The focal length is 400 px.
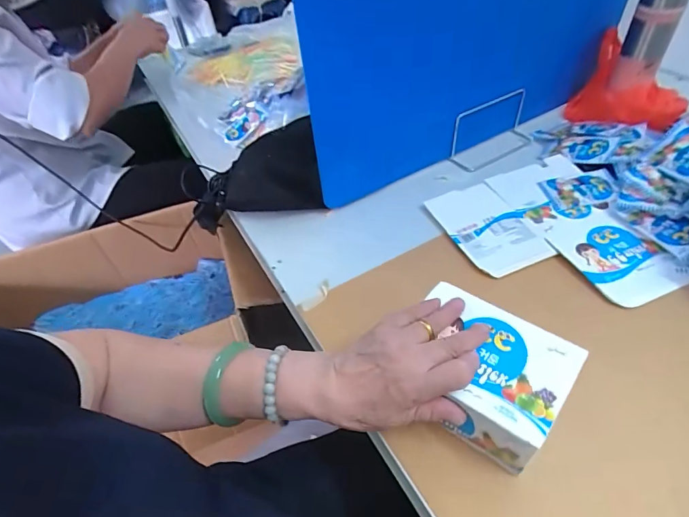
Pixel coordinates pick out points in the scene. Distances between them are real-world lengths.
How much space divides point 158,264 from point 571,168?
82.1 centimetres

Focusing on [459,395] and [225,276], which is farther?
[225,276]

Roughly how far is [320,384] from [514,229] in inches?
13.88

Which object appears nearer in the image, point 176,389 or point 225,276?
point 176,389

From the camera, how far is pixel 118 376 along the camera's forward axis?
1.128ft

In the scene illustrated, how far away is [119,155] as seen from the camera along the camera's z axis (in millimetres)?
1123

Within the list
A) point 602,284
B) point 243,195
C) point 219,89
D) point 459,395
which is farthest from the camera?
point 219,89

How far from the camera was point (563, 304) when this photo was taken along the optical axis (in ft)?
1.479

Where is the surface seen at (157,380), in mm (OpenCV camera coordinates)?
(-161, 106, 348)

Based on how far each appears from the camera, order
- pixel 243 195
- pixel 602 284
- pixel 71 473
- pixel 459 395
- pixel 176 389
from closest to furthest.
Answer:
pixel 71 473 → pixel 459 395 → pixel 176 389 → pixel 602 284 → pixel 243 195

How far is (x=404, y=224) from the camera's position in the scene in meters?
0.616

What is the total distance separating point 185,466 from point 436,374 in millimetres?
190

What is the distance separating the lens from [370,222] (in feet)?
2.021

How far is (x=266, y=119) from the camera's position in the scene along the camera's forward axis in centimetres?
78.3

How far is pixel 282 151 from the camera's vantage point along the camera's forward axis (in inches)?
23.05

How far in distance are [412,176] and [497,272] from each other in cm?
23.5

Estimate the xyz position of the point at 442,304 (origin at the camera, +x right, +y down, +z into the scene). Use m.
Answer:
(0.094, 0.044, 0.379)

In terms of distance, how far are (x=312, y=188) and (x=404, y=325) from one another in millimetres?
311

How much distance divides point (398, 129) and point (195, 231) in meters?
0.564

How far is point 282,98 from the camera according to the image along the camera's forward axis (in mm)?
782

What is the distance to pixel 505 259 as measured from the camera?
19.66 inches

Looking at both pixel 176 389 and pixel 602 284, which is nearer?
pixel 176 389

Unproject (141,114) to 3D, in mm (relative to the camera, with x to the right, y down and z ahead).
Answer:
(-544, -384, 1141)
